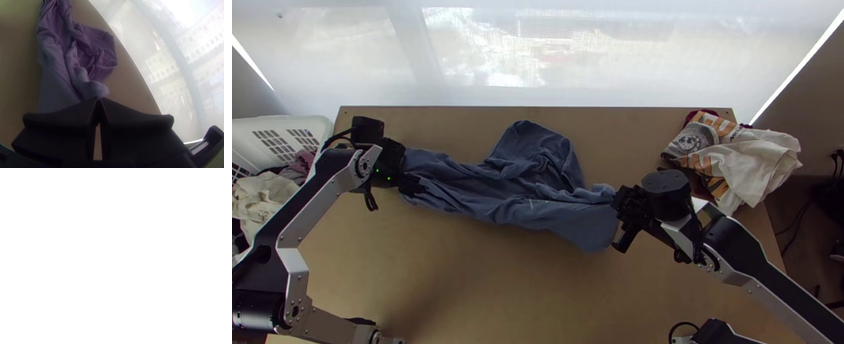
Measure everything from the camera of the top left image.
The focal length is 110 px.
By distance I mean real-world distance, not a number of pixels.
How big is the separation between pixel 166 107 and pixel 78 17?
80.2 cm

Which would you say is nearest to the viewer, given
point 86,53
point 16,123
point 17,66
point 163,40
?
point 16,123

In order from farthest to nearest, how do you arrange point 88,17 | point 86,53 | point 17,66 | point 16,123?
point 88,17 → point 86,53 → point 17,66 → point 16,123

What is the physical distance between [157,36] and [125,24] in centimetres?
26.6

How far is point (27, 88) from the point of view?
0.716 feet

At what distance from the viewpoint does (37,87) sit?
237mm

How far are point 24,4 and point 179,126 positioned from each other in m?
1.22

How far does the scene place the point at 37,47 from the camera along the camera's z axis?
0.26m

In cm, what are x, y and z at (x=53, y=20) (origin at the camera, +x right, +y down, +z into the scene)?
(-21.3, -23.5, 30.1)

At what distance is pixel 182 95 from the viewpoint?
602mm

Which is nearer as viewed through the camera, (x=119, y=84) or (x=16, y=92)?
(x=16, y=92)

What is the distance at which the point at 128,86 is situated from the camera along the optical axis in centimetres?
43.6

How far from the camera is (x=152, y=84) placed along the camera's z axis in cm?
73.5

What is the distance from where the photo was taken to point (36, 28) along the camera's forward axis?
10.76 inches

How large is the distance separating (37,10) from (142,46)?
670 millimetres

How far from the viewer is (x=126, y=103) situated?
0.40 meters

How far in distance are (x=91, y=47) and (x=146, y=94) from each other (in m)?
0.33

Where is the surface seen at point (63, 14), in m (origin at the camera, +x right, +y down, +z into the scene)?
(-0.190, -0.278, 0.328)

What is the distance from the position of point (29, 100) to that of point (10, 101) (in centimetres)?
5.8

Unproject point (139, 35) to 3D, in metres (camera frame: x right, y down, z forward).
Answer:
(0.200, -0.334, 0.680)

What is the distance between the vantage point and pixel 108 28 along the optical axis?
510 millimetres

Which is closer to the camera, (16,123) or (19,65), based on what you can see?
(16,123)

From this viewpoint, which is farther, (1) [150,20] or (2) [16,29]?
(1) [150,20]
